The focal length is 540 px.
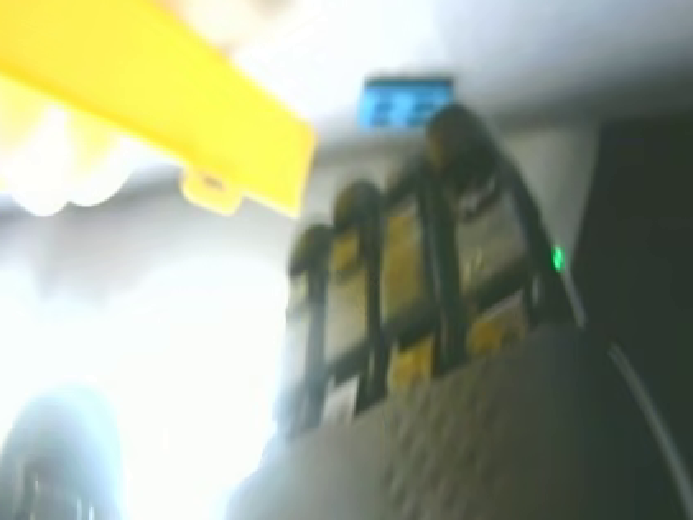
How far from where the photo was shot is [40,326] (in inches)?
18.66

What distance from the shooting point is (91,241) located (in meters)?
0.465

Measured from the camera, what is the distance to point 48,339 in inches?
18.51

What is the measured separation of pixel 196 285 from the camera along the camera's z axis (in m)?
0.426

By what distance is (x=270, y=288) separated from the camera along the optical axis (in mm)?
403

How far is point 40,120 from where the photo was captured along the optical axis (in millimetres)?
217

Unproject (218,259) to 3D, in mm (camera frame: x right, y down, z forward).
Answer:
(-101, -1, 421)

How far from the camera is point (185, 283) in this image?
0.430 metres

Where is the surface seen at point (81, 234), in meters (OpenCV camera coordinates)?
(-0.233, -0.023, 0.470)

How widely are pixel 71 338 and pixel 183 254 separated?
0.138 meters

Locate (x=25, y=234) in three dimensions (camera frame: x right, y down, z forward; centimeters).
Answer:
(-29.5, -2.4, 48.7)

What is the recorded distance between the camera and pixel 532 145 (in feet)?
1.228

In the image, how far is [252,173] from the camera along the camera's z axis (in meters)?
0.201
